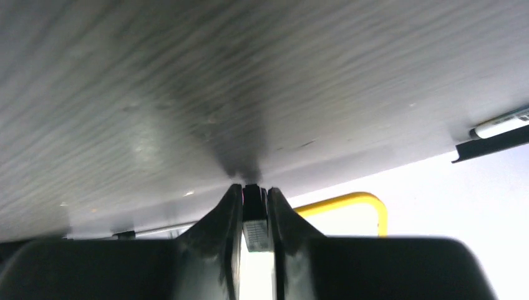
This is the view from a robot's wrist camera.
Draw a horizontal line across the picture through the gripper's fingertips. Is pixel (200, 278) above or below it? Below.
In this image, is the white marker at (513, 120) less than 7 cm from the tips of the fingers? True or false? False.
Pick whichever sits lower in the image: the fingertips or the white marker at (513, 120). The fingertips.
